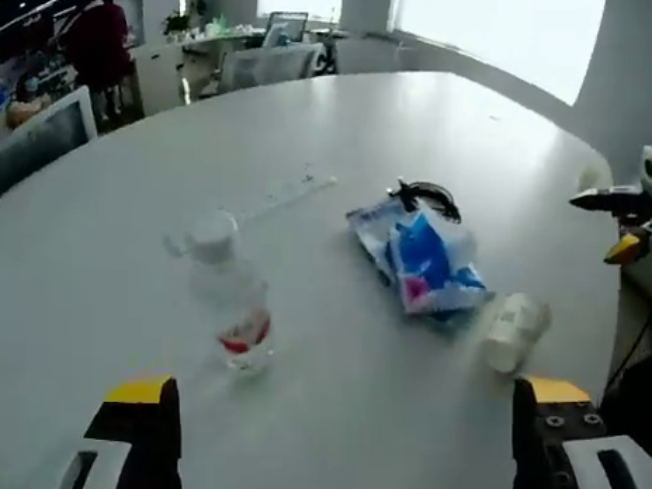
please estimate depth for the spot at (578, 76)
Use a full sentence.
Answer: The spot at (578, 76) appears at a camera distance of 135.8 centimeters.
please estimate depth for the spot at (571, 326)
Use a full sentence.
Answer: The spot at (571, 326) appears at a camera distance of 30.5 centimeters.
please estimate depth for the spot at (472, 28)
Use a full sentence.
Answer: The spot at (472, 28) appears at a camera distance of 187.2 centimeters.
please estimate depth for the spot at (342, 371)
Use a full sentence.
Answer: The spot at (342, 371) appears at a camera distance of 28.9 centimeters.
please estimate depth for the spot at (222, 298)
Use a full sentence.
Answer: The spot at (222, 298) appears at a camera distance of 19.0 centimeters.
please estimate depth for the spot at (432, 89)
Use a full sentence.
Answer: The spot at (432, 89) appears at a camera distance of 91.3 centimeters.
